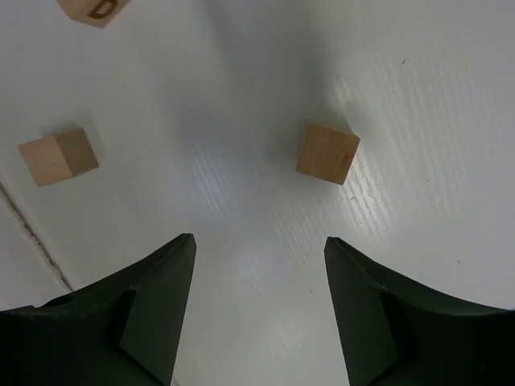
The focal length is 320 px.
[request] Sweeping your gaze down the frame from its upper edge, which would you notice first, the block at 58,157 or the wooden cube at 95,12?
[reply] the wooden cube
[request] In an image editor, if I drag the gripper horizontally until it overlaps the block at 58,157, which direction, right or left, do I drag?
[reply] left
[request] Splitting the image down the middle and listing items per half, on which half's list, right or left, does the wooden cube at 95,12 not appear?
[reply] right
